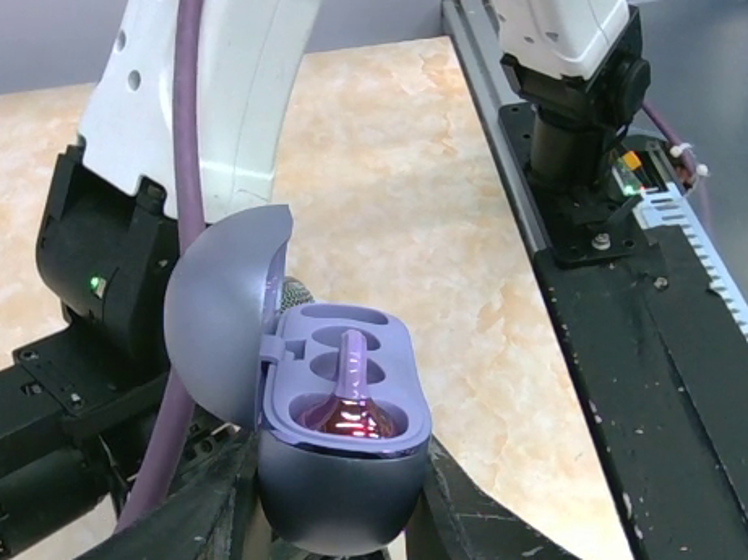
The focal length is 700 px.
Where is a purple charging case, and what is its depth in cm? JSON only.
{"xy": [255, 354], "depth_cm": 12.1}
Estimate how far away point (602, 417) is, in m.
0.443
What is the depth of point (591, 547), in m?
0.396
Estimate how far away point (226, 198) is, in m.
0.251
